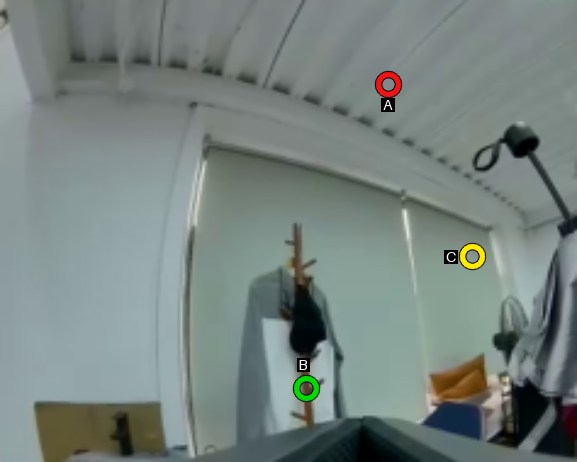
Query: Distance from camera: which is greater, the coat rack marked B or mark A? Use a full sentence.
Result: Measured from the camera, the farther of the coat rack marked B and mark A is mark A.
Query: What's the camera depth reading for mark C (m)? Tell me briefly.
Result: Measured from the camera, mark C is 2.34 m away.
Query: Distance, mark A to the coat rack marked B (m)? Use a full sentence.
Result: A straight line from mark A to the coat rack marked B would be 1.98 m long.
